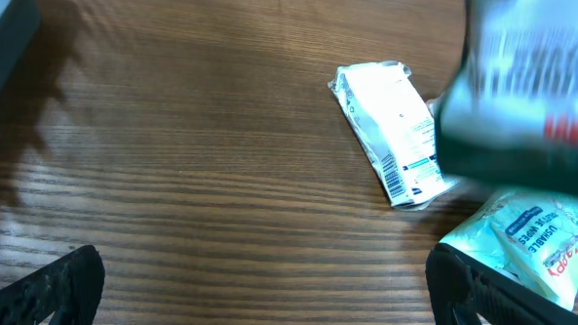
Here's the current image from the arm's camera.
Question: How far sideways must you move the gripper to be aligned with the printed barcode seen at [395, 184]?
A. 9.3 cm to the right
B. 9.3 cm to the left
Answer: A

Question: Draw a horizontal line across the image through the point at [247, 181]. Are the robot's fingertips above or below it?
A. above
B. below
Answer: B

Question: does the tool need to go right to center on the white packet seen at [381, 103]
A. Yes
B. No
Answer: A

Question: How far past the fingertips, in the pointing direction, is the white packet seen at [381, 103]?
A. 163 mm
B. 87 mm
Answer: A

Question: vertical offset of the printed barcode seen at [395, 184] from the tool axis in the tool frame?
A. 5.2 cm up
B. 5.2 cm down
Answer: B

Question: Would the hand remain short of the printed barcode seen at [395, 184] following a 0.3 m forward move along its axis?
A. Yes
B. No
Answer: B

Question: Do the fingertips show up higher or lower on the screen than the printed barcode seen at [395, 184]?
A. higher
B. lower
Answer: B

